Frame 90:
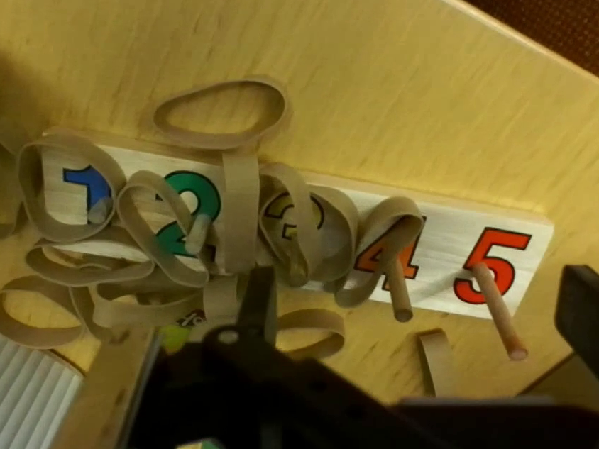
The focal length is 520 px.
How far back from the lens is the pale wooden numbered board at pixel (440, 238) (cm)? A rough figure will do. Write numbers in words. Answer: twenty-three centimetres
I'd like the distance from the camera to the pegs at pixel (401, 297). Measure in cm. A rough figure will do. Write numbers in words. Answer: twenty centimetres
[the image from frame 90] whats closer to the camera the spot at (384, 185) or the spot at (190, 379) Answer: the spot at (190, 379)
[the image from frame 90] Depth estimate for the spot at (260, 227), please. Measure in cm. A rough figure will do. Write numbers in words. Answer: twenty-two centimetres
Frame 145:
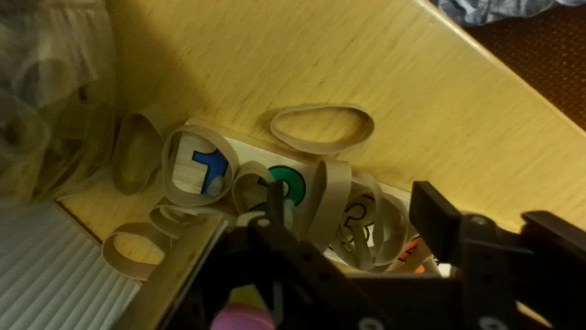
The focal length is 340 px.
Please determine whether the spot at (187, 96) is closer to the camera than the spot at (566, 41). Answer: yes
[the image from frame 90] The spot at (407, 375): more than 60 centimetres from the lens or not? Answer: no
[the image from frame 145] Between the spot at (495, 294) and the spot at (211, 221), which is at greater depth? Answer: the spot at (211, 221)
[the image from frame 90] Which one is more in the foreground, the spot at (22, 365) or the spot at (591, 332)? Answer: the spot at (591, 332)
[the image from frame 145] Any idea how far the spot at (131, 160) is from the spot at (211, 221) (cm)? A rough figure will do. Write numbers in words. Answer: ten centimetres
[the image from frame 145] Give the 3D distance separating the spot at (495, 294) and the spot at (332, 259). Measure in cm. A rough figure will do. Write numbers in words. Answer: thirteen centimetres
